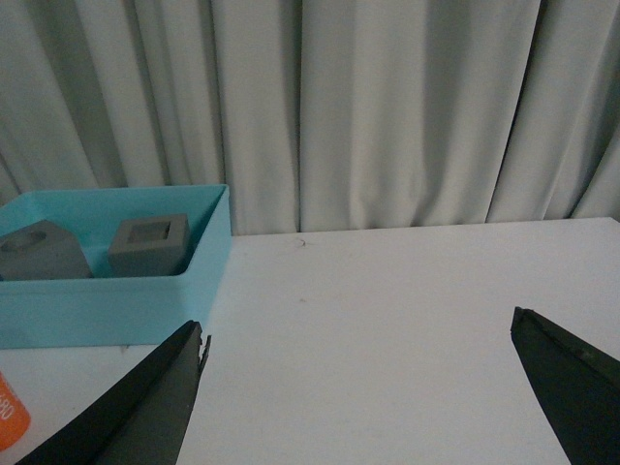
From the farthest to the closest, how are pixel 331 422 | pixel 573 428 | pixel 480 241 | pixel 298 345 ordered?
pixel 480 241, pixel 298 345, pixel 331 422, pixel 573 428

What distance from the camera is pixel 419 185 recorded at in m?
0.65

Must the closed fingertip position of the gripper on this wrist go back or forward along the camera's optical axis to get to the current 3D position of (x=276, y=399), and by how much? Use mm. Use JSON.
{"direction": "forward", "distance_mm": 294}

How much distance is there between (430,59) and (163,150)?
41.4cm

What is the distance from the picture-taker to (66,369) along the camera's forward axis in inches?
17.04

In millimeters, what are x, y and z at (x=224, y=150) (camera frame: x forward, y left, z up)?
(583, 130, 131)

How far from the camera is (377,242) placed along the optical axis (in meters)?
0.65

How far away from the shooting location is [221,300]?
52.8 centimetres

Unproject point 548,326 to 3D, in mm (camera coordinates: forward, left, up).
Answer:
(88, -55, -21)

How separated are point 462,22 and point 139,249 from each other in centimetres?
50.4

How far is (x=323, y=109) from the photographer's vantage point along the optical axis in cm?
53.9

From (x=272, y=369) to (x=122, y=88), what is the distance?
41.9 cm

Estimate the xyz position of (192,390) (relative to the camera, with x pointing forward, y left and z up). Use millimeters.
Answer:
(92, 28, -37)

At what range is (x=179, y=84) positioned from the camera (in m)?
0.52

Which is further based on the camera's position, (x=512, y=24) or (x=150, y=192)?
(x=150, y=192)

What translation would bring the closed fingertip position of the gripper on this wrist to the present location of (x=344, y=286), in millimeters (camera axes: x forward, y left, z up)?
(449, -40, -47)

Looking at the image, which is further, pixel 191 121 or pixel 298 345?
pixel 191 121

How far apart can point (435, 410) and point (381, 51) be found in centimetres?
44.0

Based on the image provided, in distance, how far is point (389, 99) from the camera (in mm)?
552

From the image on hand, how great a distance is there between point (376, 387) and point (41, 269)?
17.10 inches

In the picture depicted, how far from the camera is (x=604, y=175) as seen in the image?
63.3cm

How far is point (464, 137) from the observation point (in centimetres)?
57.9

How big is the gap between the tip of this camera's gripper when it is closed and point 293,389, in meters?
0.33

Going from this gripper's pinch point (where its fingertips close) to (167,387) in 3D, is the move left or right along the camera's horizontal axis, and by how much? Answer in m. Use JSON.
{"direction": "left", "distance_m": 0.038}

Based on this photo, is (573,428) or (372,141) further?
(372,141)

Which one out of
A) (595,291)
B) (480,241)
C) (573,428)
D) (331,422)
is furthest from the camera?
(480,241)

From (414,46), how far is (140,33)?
36.1cm
